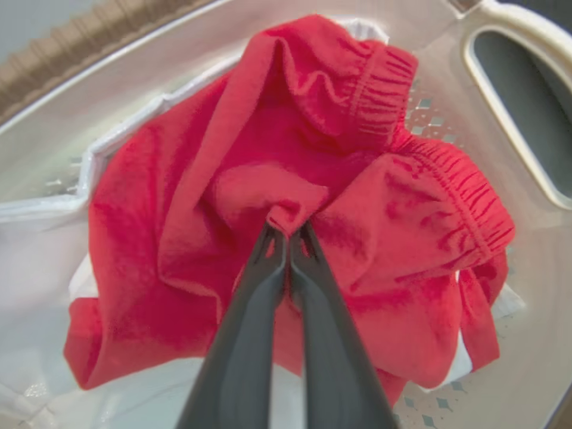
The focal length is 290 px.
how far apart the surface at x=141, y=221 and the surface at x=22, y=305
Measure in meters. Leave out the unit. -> 0.076
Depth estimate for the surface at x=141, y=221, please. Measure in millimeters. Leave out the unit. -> 117
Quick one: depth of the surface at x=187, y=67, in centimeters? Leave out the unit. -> 12.0
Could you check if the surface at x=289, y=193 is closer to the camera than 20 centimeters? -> yes
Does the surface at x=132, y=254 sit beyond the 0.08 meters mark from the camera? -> yes
